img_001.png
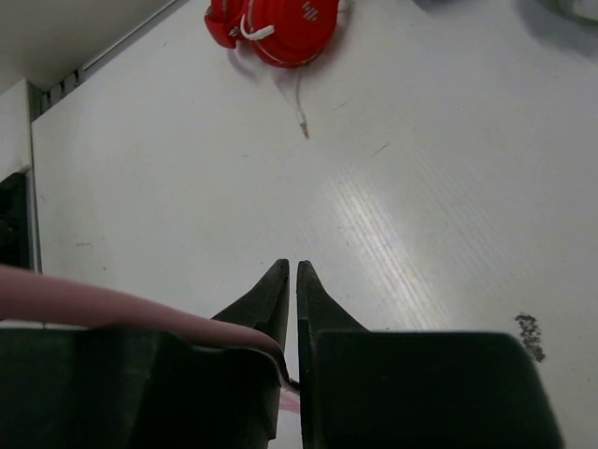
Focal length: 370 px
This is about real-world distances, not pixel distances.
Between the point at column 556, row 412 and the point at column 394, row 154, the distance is 20 centimeters.
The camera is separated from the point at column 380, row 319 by 26 centimeters.
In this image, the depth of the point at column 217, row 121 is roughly 39 centimeters.
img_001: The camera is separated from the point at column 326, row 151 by 33 centimeters.
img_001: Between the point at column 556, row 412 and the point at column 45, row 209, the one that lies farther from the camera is the point at column 45, row 209.
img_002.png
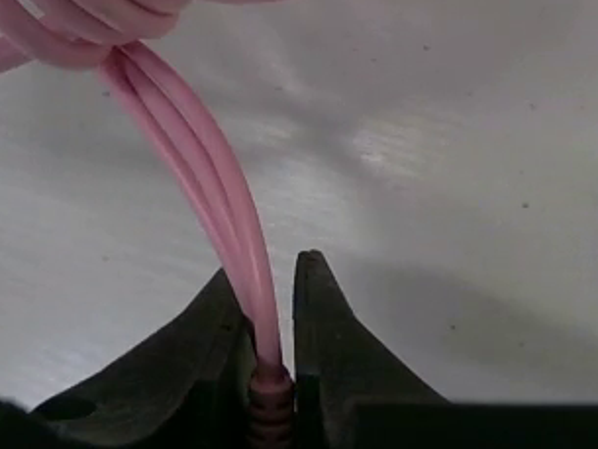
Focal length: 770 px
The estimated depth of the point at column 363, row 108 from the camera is 20 centimeters.
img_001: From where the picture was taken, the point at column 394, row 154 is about 30 centimeters away.
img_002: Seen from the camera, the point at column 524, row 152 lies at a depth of 20 centimeters.
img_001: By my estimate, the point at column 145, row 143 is 42 centimeters from the camera.
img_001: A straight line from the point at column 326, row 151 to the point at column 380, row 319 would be 15 centimeters long.
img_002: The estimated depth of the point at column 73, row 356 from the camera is 22 centimeters.
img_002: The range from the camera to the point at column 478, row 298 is 20 centimeters.
